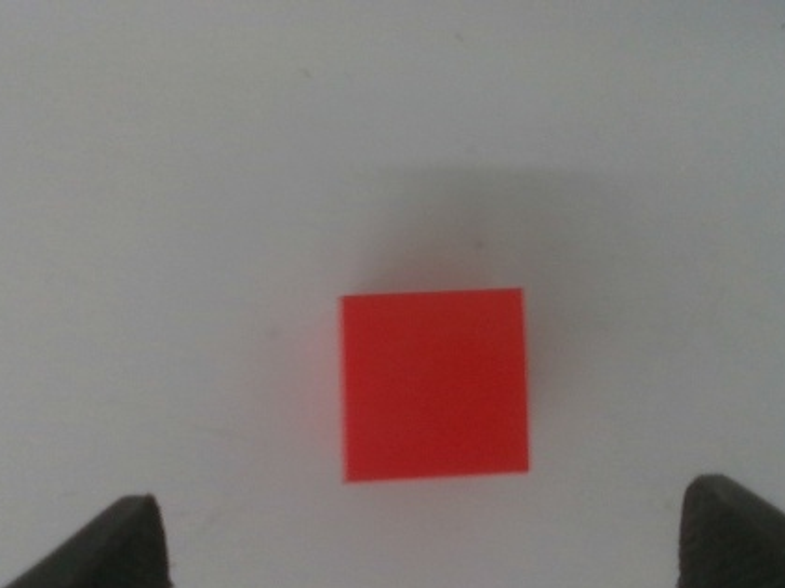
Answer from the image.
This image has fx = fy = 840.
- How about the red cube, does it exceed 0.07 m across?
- Nope.
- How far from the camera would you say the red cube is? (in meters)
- Around 0.227 m.
